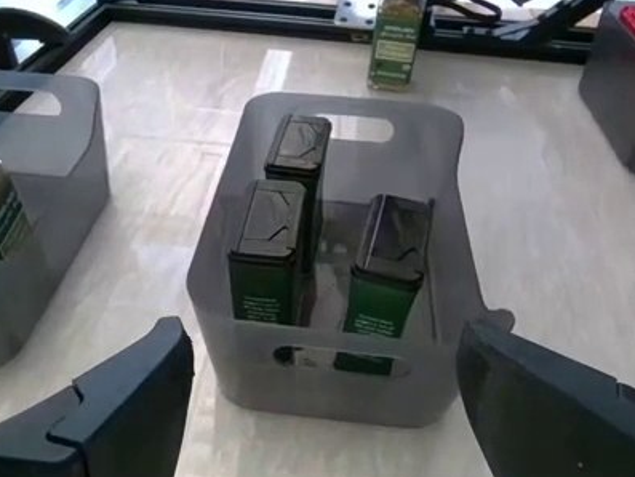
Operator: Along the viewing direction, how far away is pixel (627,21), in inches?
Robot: 20 inches.
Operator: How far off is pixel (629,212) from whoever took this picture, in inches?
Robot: 17 inches.
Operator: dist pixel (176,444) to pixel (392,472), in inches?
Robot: 8 inches.
